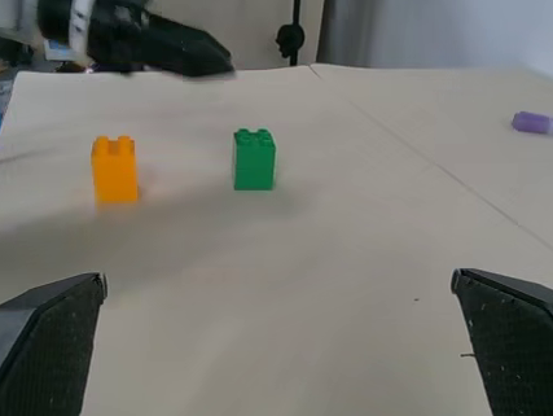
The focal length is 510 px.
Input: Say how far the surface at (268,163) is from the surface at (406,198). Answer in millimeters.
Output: 114 millimeters
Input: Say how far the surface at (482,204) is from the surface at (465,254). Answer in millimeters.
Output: 88 millimeters
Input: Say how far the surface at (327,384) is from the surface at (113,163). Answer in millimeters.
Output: 218 millimeters
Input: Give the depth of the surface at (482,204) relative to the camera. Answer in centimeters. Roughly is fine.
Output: 42 centimeters
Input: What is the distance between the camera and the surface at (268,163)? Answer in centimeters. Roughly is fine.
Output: 40 centimeters
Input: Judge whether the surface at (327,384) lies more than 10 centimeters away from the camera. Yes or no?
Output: yes
